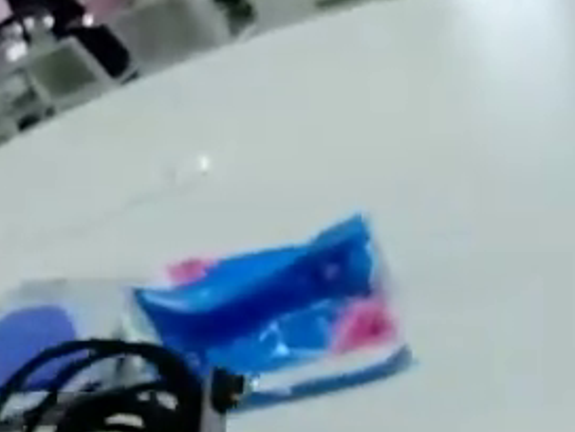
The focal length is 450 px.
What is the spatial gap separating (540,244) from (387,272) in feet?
0.311

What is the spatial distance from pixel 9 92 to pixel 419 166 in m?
3.640

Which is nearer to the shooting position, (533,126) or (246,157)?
(533,126)

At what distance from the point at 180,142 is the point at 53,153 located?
1.076ft

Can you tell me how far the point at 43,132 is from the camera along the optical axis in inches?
34.83

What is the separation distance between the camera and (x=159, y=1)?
187.5cm

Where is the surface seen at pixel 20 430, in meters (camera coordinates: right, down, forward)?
(-0.155, 0.129, 0.210)

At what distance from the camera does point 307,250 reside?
8.65 inches

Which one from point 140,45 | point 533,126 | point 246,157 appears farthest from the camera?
point 140,45

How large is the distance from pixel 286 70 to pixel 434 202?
0.392 m

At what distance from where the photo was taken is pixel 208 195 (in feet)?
1.260

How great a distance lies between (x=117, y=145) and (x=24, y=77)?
323.3 cm

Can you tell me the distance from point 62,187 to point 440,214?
0.468 m

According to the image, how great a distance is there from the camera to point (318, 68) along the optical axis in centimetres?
59.1

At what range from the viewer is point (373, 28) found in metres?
0.693

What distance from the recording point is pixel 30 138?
2.871 feet

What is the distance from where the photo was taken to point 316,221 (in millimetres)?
308

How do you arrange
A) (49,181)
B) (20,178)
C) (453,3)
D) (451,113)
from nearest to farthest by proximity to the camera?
1. (451,113)
2. (49,181)
3. (20,178)
4. (453,3)

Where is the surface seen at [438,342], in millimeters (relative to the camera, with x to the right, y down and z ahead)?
(75, 57, 203)

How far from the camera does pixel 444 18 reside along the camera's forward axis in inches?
25.52

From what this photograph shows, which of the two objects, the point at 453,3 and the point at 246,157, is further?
the point at 453,3

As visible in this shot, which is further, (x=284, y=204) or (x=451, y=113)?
(x=451, y=113)

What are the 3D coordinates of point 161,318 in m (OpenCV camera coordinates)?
(-0.064, 0.053, 0.222)
